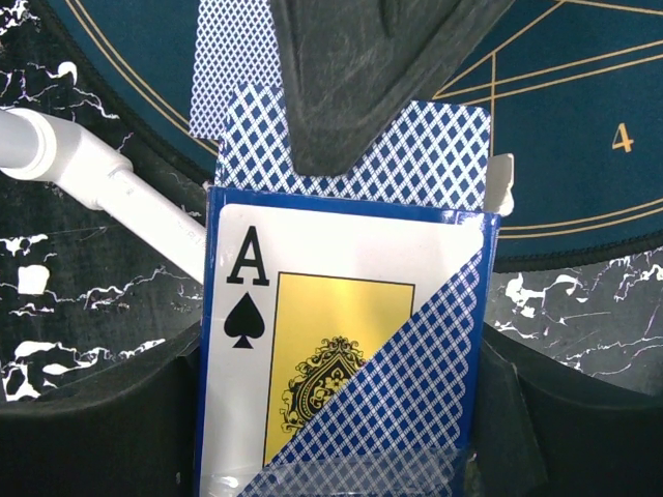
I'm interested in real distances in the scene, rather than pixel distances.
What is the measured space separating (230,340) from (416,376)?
43 millimetres

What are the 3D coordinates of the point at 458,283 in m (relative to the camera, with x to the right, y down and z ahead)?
(0.029, 0.008, 0.100)

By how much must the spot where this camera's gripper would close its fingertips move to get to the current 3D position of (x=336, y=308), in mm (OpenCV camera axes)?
(-2, -7, -48)

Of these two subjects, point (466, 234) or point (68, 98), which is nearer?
point (466, 234)

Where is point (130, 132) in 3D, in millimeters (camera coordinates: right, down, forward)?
(-116, -67, 262)

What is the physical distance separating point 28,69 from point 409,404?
0.946 feet

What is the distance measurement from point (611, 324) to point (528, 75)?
0.481ft

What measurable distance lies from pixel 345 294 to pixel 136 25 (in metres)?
0.231

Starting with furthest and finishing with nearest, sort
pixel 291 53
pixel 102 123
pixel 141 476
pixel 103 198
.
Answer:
pixel 102 123 → pixel 103 198 → pixel 291 53 → pixel 141 476

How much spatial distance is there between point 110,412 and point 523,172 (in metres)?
0.233

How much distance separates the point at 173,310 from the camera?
0.880 feet

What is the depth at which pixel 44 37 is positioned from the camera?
0.858ft

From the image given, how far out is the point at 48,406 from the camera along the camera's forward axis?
0.214 ft

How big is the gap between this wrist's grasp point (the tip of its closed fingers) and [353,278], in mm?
50

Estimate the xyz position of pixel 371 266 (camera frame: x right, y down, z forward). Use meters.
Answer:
(0.009, 0.004, 0.101)

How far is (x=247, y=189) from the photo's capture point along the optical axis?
3.96 inches

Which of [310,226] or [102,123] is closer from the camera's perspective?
[310,226]

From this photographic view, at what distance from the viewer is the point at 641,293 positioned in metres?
0.245

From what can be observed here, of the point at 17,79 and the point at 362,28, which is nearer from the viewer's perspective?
the point at 362,28

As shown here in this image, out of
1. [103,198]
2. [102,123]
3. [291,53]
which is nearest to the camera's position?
[291,53]

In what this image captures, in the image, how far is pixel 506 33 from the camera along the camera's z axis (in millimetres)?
237

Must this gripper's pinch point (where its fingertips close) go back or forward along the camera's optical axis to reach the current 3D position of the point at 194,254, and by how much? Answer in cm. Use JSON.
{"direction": "forward", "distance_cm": 8.8}

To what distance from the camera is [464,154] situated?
0.103 m

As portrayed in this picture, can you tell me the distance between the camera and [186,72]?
252mm

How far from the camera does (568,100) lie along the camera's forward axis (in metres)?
0.236

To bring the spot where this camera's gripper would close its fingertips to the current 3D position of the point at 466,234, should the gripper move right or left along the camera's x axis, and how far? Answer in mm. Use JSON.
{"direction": "right", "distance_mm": 27}

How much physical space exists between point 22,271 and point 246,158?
0.789 feet
